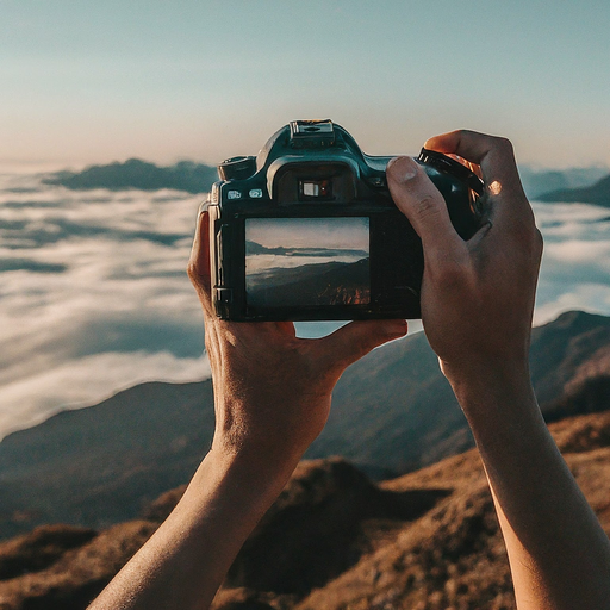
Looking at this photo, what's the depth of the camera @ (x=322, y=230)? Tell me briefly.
From the viewpoint of this photo, the camera @ (x=322, y=230) is 47.3 centimetres away.
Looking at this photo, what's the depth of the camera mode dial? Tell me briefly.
From the viewpoint of this photo, the camera mode dial is 50.2 centimetres away.
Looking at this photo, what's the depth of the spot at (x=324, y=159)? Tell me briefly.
From the viewpoint of this photo, the spot at (x=324, y=159) is 47.7 centimetres away.
